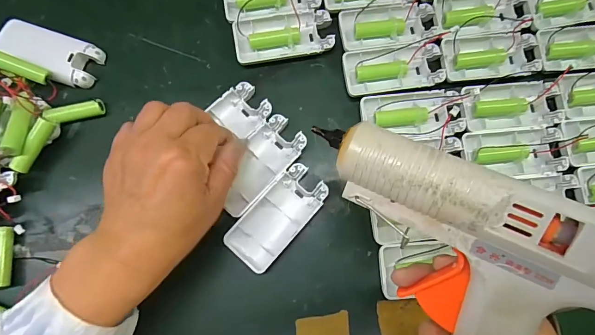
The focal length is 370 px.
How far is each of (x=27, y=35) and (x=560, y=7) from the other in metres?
0.512

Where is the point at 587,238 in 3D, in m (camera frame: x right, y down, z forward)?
(0.145, 0.036, 0.178)

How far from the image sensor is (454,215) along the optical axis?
19.9 cm

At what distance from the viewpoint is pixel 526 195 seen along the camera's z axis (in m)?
0.190

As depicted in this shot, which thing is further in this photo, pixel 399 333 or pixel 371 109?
pixel 371 109

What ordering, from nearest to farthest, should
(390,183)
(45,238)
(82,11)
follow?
(390,183), (45,238), (82,11)

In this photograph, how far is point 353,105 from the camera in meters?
0.347

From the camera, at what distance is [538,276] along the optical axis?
0.194 meters

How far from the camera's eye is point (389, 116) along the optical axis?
33.6 centimetres

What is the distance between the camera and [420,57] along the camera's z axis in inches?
13.95

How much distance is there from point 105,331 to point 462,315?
229mm

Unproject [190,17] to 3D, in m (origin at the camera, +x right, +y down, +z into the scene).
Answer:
(-0.107, -0.151, 0.374)

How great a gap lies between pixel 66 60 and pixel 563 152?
1.530ft

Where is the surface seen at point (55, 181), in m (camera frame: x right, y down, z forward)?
(-0.220, 0.012, 0.346)

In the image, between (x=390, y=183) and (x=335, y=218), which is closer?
(x=390, y=183)

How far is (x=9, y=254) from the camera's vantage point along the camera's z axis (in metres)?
0.322

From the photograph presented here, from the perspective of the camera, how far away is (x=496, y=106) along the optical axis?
333 millimetres

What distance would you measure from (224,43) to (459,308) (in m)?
0.308

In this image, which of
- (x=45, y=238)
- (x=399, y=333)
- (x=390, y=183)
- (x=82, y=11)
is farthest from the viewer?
(x=82, y=11)

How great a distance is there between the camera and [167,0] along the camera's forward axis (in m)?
0.378

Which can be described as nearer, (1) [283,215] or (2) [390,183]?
(2) [390,183]

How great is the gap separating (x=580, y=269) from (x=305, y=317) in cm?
20.8

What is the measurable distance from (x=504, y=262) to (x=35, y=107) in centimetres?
39.0
